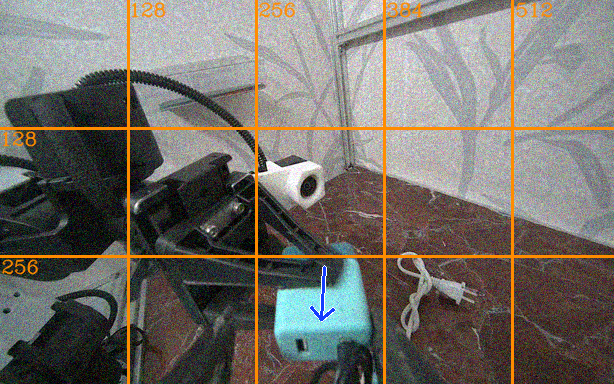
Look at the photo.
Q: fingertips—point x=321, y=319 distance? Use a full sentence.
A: The distance separating point x=321, y=319 from the fingertips is 1.3 cm.
